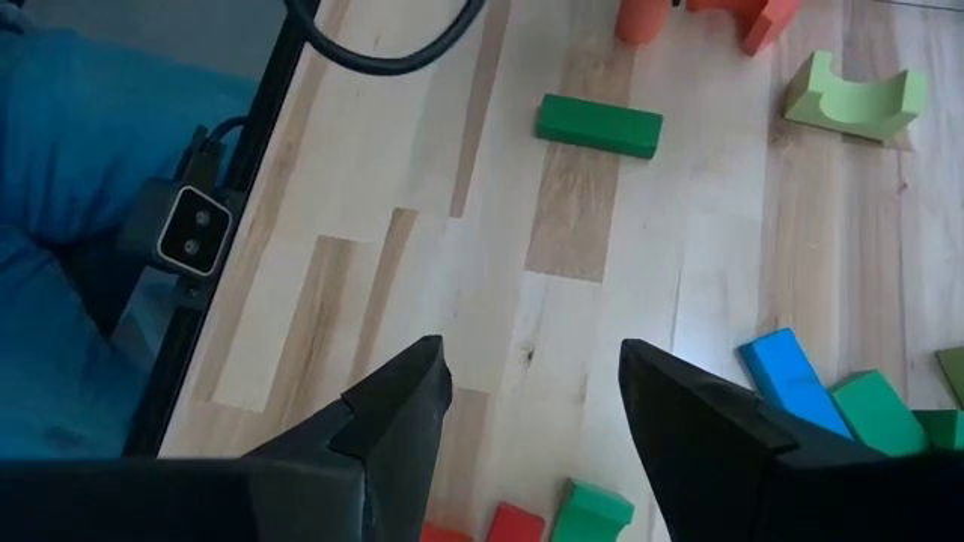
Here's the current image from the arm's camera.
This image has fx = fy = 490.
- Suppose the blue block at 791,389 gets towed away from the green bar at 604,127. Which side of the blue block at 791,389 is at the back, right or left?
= left
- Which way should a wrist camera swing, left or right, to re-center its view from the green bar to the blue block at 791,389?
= right
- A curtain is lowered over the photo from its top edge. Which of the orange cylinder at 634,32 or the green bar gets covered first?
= the orange cylinder
